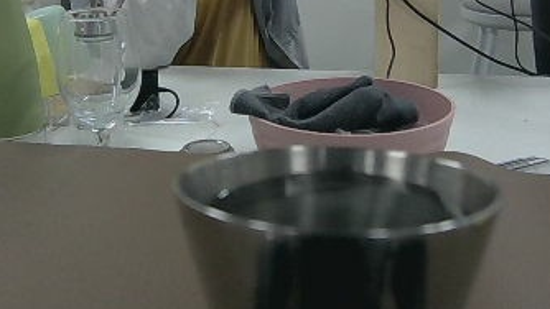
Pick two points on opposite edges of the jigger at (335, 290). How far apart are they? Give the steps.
Physical span ~ 8.1 cm
Opposite edges: (205, 290), (466, 290)
Span in the image = 466 - 205 = 261 px
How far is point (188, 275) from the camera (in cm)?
40.4
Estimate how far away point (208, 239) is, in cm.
23.7
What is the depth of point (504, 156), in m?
0.849
